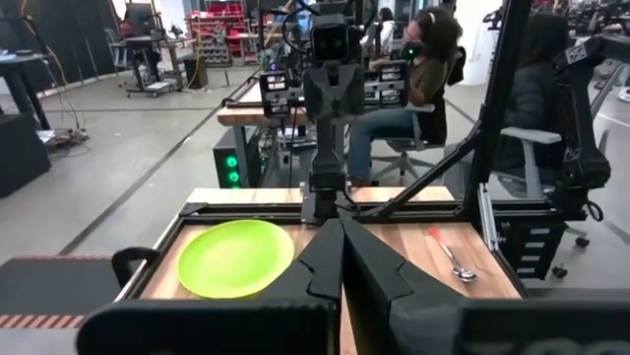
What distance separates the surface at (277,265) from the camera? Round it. 0.7 metres
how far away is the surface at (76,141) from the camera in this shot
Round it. 3.9 metres
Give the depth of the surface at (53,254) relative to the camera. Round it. 2.1 metres
